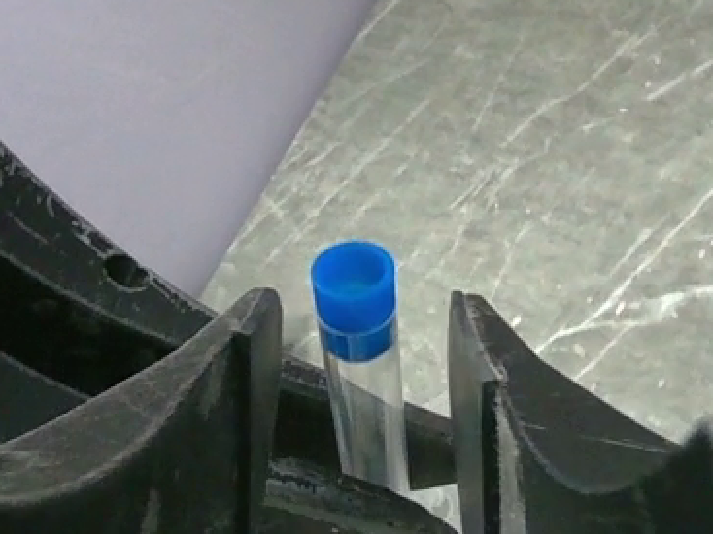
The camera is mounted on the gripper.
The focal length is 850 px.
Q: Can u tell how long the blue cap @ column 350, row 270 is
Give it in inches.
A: 0.7
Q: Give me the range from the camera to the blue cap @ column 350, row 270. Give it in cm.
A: 12.6
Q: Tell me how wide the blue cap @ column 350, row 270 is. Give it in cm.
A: 1.2
